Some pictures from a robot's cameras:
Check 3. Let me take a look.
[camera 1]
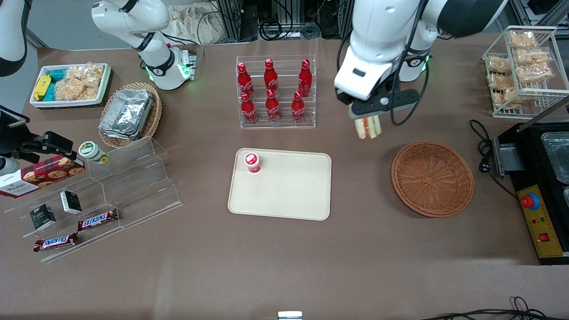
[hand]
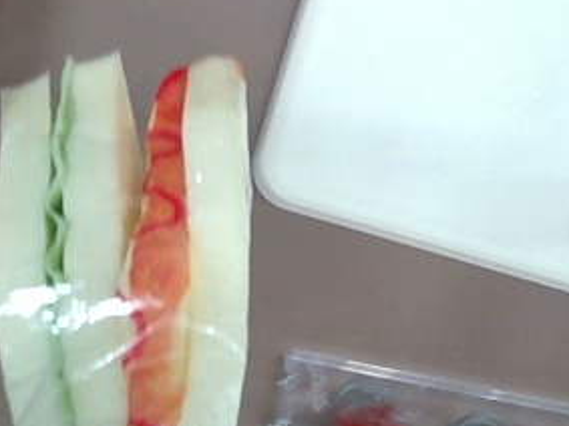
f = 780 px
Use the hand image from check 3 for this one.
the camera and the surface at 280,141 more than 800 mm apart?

No

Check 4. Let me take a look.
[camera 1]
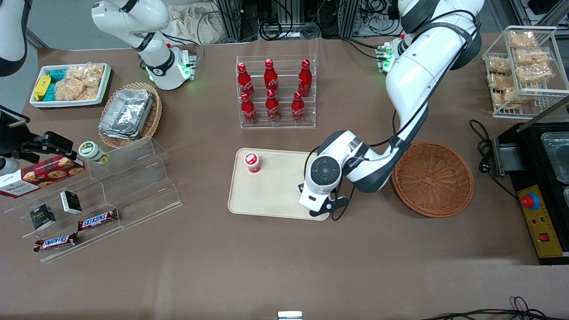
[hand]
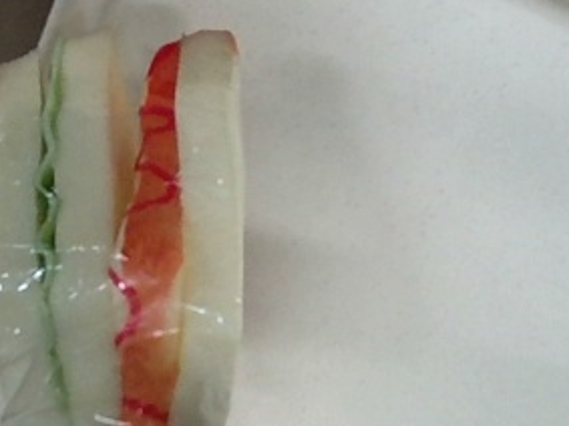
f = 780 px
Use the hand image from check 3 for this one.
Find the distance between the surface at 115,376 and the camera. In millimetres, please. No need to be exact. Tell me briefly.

Roughly 124 mm from the viewpoint.

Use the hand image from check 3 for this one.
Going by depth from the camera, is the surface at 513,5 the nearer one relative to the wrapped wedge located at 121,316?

No

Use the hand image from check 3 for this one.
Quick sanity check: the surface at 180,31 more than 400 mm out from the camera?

Yes

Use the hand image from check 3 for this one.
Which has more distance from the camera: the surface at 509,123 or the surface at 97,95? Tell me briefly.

The surface at 509,123 is further.

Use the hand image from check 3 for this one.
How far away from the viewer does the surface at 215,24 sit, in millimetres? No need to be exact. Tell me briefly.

Somewhere near 570 mm.

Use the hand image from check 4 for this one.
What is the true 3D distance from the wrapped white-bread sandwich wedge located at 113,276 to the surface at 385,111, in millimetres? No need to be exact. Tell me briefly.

They're about 98 mm apart.

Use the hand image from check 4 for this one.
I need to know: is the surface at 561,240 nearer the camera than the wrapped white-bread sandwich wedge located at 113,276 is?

No

